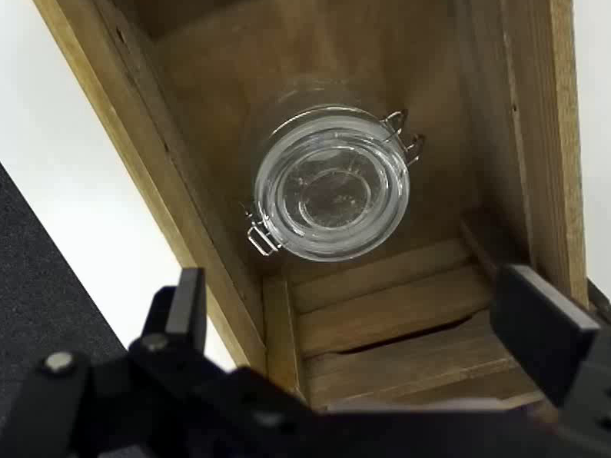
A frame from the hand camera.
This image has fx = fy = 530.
How far into the scene is pixel (210, 383), counting from the camera? No need to be exact. 9 cm
From the camera, how far is pixel (148, 18)? No need to be exact. 35 cm
Give the 3D distance separating pixel (66, 169) and pixel (229, 307). No need to be exact. 19 cm
Need to know the nearer one: pixel (229, 307) or pixel (66, 169). pixel (229, 307)
Estimate the distance from the camera to pixel (348, 301). No need to be exact. 46 cm
I'd like to know the distance between pixel (210, 383) and pixel (148, 18). No need to be exact. 32 cm
Is pixel (521, 148) or is pixel (591, 404) the farther one from the camera? pixel (521, 148)
